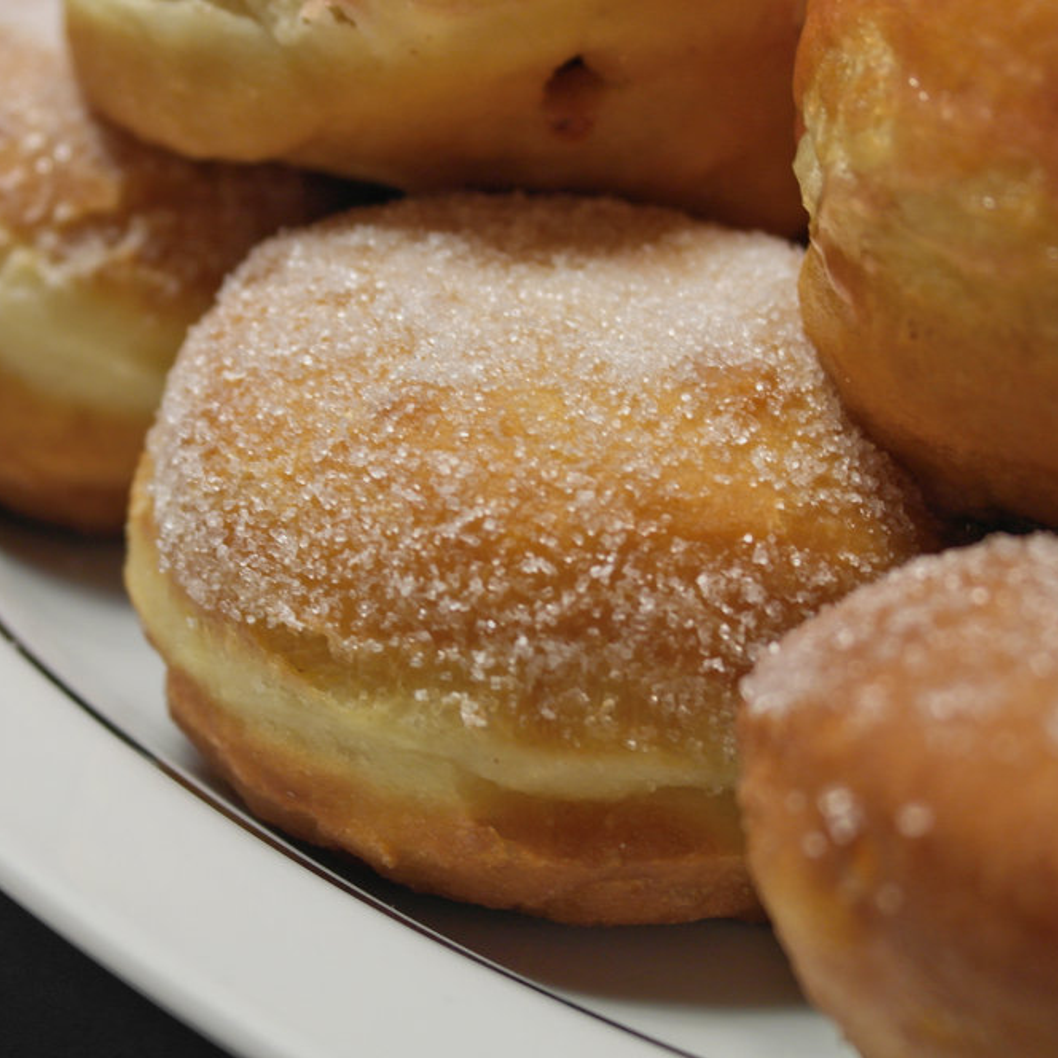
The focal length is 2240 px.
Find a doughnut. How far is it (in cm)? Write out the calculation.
Location: (499, 539)
Endpoints: (270, 819), (754, 231)
Size in the image = √((754 − 270)² + (819 − 231)²) = 762 px
True size ≈ 7.8 cm
Distance = focal length × true size / size in the image = 2240 × 7.8 / 762 = 22.9 cm
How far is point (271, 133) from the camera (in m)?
0.269
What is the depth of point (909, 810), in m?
0.187
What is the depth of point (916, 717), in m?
0.189
